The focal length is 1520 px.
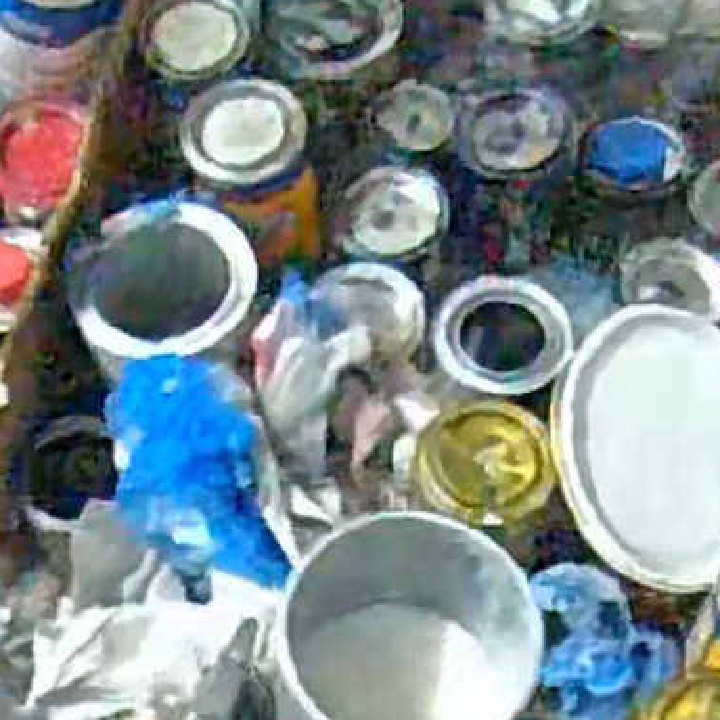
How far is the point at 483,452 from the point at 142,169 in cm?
27.0

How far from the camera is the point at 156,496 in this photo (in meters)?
0.80

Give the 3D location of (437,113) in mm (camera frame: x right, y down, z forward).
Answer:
(49, -157, 977)

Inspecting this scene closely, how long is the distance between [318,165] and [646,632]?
1.131ft

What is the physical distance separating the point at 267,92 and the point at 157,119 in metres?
0.07

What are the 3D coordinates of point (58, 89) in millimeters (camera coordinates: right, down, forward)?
(-176, -158, 900)

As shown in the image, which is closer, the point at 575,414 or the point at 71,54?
the point at 575,414

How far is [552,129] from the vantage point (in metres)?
0.94

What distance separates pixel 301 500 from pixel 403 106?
30.6 cm

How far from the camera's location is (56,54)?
0.89 m

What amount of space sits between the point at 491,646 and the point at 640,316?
37.2 centimetres

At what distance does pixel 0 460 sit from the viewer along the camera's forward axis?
2.625 feet

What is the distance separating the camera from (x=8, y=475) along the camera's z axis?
0.81 m

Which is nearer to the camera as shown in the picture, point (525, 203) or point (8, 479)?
point (8, 479)

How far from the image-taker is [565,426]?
0.79 meters

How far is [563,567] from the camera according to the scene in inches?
31.53

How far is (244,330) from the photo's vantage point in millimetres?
844

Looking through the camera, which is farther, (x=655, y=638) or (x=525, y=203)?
(x=525, y=203)

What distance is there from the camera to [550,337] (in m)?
0.81

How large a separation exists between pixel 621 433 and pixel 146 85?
344 mm

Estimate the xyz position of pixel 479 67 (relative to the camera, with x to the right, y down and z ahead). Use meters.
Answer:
(0.075, -0.183, 0.961)
